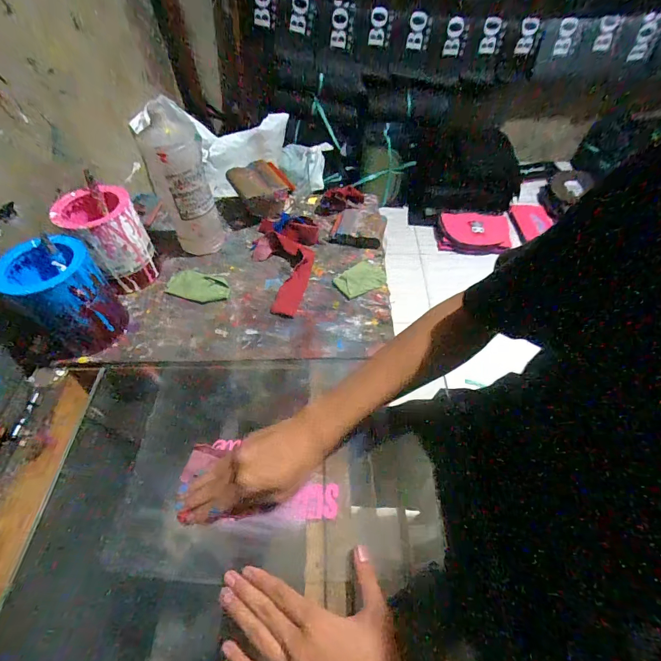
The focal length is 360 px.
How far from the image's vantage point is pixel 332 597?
0.36 meters

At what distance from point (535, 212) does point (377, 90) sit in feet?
3.12

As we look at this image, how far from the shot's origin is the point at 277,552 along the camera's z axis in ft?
1.27

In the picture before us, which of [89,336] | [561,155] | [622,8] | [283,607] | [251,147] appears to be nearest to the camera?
[283,607]

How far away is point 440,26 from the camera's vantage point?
171.6 centimetres

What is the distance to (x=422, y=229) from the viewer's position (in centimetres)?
172.7

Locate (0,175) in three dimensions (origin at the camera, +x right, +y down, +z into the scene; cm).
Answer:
(-48.4, -22.7, 53.3)

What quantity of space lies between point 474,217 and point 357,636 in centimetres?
172.3

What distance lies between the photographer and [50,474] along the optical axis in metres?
0.49

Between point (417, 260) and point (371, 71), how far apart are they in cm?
78.2

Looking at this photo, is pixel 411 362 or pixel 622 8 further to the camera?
pixel 622 8

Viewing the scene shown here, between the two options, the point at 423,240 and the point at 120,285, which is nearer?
the point at 120,285

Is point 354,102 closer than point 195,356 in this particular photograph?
No

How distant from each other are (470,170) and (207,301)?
1.90 m

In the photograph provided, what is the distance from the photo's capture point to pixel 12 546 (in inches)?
16.90

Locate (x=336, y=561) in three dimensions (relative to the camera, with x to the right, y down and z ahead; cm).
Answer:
(0.6, 24.3, 38.1)

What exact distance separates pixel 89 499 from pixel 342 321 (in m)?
0.40

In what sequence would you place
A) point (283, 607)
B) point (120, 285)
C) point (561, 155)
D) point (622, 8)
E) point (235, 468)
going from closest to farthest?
point (283, 607)
point (235, 468)
point (120, 285)
point (622, 8)
point (561, 155)

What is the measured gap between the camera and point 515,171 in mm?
2101

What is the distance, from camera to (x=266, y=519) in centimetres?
40.4

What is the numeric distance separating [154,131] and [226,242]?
0.22 m

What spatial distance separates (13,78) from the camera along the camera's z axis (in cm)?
55.0

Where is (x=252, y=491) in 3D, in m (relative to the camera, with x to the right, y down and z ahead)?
(-0.080, 0.166, 0.375)
